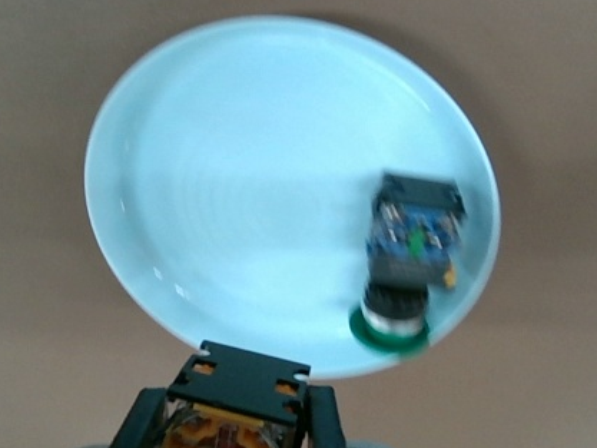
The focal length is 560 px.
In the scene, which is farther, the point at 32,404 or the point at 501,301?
the point at 32,404

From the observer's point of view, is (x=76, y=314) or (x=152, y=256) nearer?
(x=152, y=256)

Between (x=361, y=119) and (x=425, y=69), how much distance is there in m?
0.032

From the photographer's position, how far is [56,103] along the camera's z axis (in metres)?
0.251

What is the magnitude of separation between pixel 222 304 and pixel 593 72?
0.201 m

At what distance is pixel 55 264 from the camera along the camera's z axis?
306mm

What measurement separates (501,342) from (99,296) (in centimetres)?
22.0

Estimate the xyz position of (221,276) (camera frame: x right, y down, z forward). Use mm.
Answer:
(-41, 27, 289)

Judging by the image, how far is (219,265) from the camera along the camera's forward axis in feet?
0.934

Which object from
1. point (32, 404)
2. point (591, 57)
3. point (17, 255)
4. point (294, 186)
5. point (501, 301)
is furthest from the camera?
point (32, 404)

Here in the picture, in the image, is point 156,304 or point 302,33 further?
point 156,304

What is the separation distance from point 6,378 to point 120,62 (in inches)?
10.01

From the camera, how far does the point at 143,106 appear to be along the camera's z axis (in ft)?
0.780

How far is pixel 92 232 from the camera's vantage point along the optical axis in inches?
11.39

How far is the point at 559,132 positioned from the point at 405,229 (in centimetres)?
7.2

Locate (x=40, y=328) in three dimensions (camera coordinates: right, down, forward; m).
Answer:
(-0.160, 0.065, 0.337)

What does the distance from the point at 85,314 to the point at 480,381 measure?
8.92 inches

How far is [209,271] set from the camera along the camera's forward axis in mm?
288

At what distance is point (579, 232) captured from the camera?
247mm

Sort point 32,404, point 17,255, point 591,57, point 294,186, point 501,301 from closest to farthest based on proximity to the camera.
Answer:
point 591,57
point 294,186
point 501,301
point 17,255
point 32,404

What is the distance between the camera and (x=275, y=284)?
0.938 feet

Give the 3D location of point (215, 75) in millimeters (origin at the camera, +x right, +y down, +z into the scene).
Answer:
(-35, -62, 229)

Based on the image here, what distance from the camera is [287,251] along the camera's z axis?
273 millimetres
